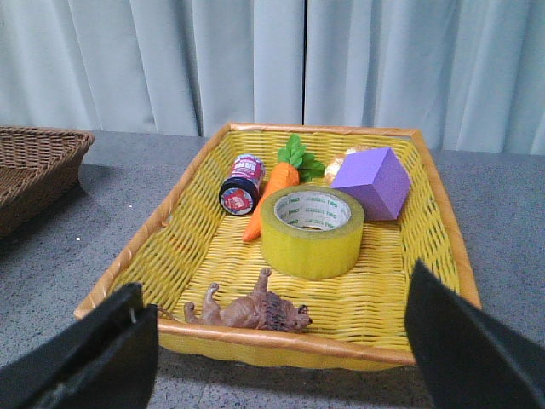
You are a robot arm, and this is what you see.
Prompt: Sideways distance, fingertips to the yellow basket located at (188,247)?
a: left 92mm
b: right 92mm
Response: a: left 92mm

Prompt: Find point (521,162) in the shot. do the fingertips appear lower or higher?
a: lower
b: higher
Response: a: lower

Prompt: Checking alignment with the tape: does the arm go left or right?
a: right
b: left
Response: a: right

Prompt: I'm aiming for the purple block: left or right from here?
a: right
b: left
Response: a: right

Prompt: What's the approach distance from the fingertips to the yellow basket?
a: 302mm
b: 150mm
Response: a: 302mm

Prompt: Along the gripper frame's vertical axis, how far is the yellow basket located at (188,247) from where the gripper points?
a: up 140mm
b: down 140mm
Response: b: down 140mm

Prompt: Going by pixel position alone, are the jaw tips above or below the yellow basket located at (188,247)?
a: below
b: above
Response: a: below

